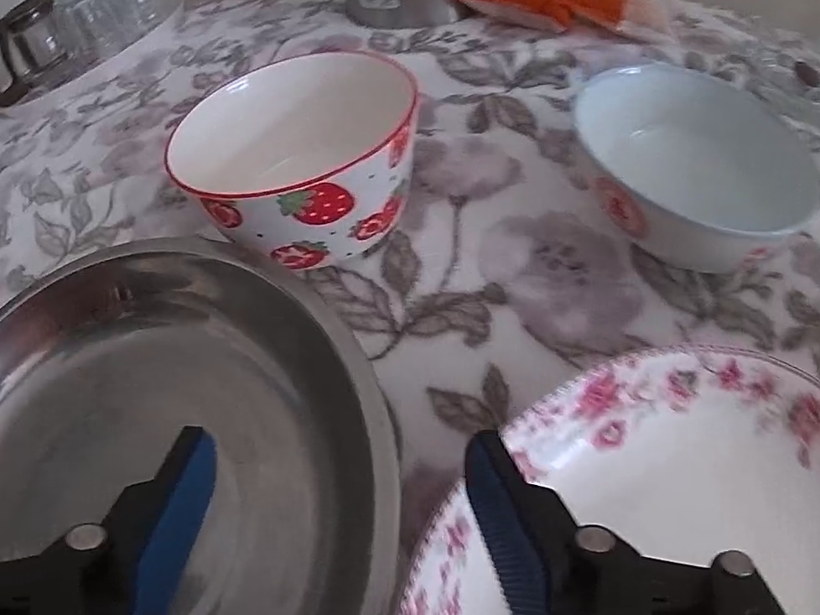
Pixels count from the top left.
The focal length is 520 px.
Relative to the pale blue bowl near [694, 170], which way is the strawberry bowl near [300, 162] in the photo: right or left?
left
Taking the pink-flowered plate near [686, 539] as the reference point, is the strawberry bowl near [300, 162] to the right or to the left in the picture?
left
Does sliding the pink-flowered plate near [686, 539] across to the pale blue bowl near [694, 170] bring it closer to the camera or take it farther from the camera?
farther
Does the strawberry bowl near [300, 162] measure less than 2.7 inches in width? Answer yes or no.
No.
